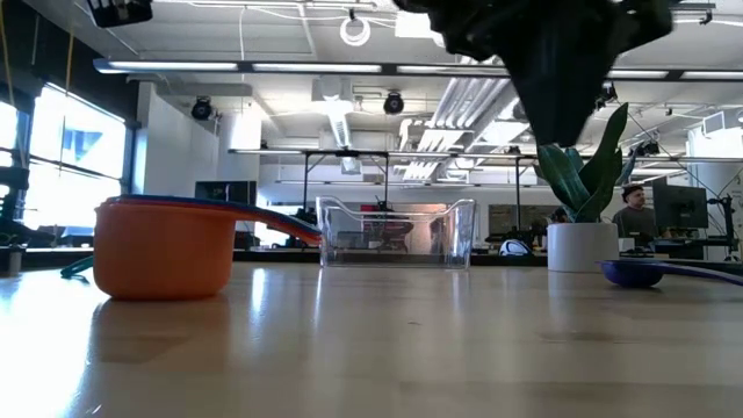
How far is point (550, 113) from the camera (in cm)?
21.4
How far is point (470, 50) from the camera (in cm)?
29.6
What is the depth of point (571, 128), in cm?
22.8
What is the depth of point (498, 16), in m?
0.209
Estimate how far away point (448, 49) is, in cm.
28.5
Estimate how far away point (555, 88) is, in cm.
20.8
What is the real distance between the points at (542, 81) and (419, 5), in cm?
8.1
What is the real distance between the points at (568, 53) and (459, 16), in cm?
9.1
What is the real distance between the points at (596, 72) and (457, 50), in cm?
10.5
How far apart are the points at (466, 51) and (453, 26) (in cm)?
3.1
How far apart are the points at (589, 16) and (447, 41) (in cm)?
9.0
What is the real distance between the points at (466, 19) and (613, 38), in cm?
9.3
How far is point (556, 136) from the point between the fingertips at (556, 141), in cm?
1.1
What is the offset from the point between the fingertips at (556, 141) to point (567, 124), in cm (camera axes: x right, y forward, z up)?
0.7, 0.2, 1.0
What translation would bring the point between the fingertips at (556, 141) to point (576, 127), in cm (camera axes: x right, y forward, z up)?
1.0, -0.3, 0.8
